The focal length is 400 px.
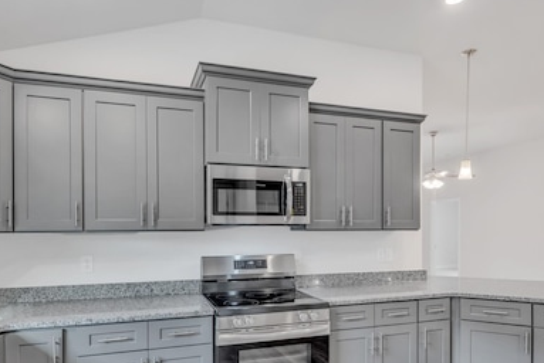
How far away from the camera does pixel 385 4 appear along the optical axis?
3188 mm

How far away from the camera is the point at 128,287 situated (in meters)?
2.82

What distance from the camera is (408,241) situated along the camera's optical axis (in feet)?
12.3

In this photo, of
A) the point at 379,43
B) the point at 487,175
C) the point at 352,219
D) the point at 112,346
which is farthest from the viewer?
the point at 487,175

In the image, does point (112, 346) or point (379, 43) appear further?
point (379, 43)

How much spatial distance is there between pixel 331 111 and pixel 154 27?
154 centimetres

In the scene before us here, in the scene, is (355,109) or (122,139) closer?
(122,139)

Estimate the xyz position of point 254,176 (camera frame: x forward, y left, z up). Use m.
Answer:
(2.86, 0.12, 0.02)

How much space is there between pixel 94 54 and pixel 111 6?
443 mm

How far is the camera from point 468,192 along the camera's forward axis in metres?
8.63

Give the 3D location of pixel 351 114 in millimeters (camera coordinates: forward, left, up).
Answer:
(3332, -645, 525)

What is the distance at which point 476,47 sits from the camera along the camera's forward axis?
12.7 feet

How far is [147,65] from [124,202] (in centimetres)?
118

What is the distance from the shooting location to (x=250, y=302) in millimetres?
2585

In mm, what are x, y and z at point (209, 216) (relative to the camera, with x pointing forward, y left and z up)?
(2721, 432, -254)

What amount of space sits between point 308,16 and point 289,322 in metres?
2.40

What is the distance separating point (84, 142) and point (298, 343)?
1.92 meters

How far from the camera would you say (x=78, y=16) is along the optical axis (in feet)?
9.15

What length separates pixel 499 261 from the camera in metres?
7.62

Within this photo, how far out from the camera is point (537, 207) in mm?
6998

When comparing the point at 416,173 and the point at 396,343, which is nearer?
the point at 396,343

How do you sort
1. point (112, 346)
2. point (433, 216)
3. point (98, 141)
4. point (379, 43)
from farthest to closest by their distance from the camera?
point (433, 216) > point (379, 43) > point (98, 141) > point (112, 346)

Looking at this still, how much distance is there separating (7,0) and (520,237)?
8.03 meters
